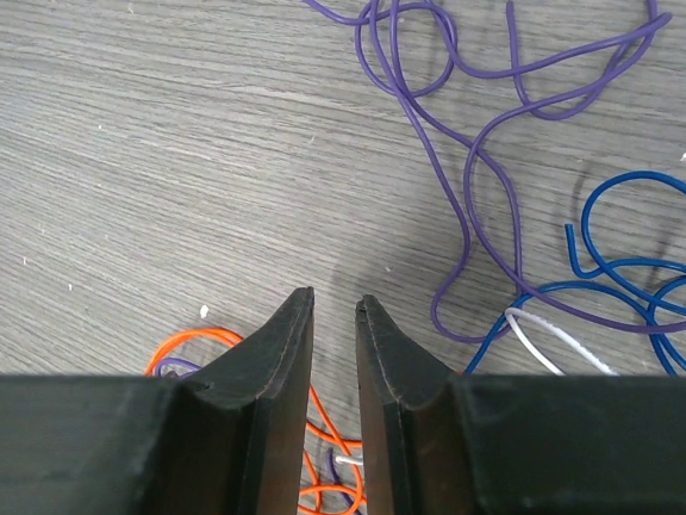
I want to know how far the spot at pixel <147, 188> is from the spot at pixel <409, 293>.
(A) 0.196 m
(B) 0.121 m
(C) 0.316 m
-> B
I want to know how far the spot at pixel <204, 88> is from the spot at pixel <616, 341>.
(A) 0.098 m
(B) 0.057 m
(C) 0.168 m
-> C
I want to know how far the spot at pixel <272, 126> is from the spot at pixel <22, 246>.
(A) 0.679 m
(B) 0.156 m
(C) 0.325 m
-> B
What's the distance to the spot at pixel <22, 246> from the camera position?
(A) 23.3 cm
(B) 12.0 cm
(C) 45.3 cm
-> A
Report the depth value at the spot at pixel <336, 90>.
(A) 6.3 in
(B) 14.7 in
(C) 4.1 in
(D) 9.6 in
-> A
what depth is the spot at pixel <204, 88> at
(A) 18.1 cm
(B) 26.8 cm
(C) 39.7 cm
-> A
